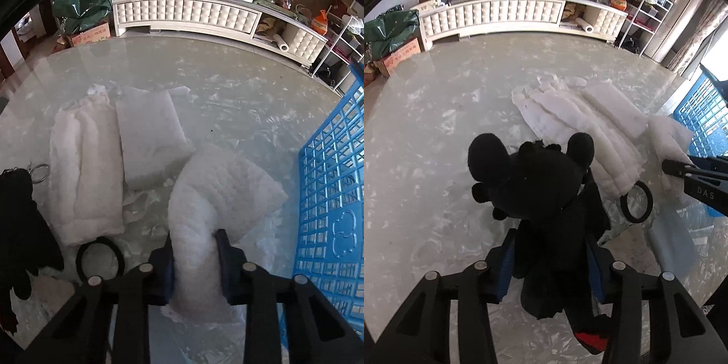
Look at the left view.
Q: I wonder if pixel (224, 141) is further away from the camera than pixel (185, 233).
(1) Yes
(2) No
A: (1)
Q: I wonder if pixel (220, 75) is further away from the camera than the long white padded cloth near (83, 182).
(1) No
(2) Yes
A: (2)
Q: I wonder if pixel (175, 77) is further away from the camera than pixel (229, 185).
(1) No
(2) Yes
A: (2)
Q: Work out how far pixel (151, 187) is from pixel (293, 195).
(1) 4.5 inches
(2) 2.3 inches
A: (1)
Q: Work out how far pixel (293, 195) is from the camera's viewpoint.
(1) 4.8 inches
(2) 8.1 inches
A: (1)
Q: depth from camera for pixel (151, 187)
(1) 21.7 inches
(2) 46.5 inches
(3) 10.1 inches
(4) 4.7 inches
A: (4)
